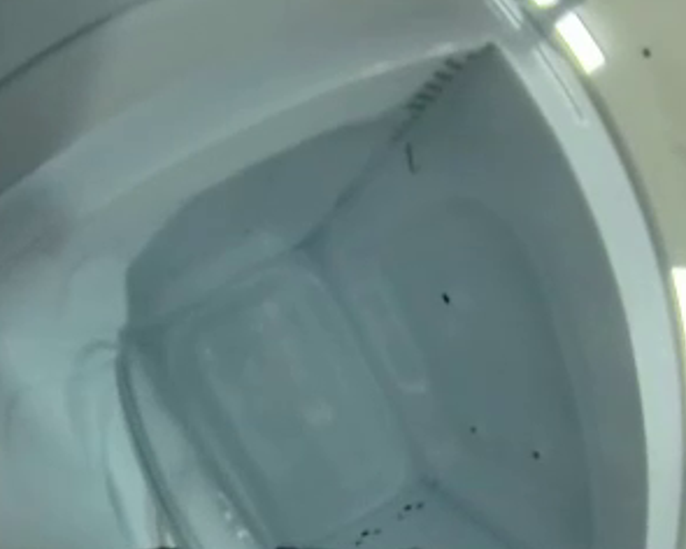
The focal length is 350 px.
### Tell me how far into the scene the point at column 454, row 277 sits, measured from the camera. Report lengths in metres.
roughly 0.211 m

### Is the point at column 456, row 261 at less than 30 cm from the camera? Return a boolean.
true

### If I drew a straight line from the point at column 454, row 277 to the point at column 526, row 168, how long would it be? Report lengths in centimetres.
roughly 8.9 cm

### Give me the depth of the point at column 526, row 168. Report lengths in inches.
roughly 5.2 in

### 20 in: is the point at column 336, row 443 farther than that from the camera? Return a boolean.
false

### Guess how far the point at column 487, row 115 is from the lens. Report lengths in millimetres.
roughly 133 mm

